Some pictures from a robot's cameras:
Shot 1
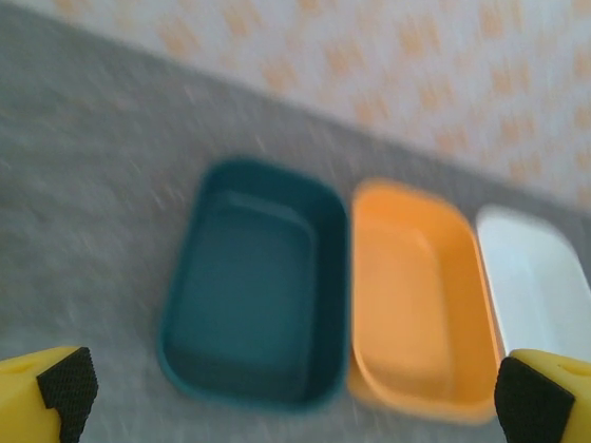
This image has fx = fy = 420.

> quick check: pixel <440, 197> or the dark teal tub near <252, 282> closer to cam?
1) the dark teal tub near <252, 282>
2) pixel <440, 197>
1) the dark teal tub near <252, 282>
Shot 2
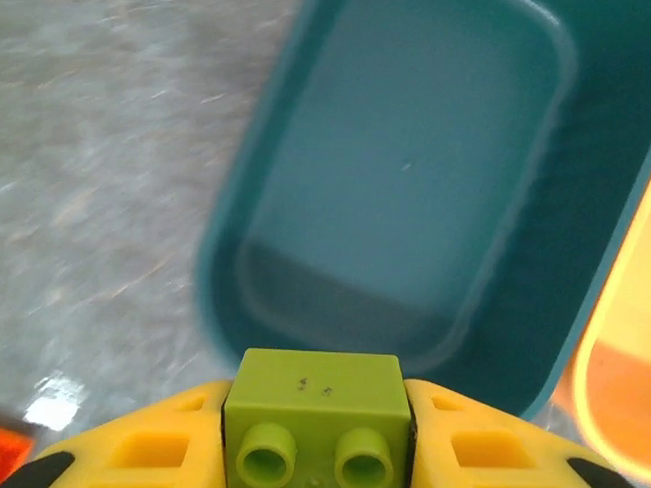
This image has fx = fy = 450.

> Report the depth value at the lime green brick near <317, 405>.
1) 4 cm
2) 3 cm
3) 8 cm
3) 8 cm
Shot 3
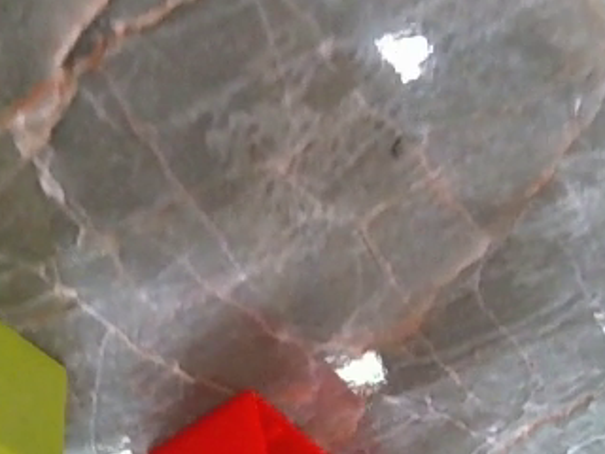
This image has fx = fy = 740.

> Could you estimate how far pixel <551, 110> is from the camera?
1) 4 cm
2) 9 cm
2) 9 cm
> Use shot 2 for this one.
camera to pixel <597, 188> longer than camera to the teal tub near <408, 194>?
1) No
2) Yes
1) No
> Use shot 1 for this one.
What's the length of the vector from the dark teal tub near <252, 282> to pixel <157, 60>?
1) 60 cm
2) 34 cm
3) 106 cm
2) 34 cm
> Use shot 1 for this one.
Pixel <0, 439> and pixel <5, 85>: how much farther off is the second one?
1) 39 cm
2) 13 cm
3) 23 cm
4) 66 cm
1) 39 cm
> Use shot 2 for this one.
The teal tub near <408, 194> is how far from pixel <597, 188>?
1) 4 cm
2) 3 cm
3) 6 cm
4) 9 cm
4) 9 cm
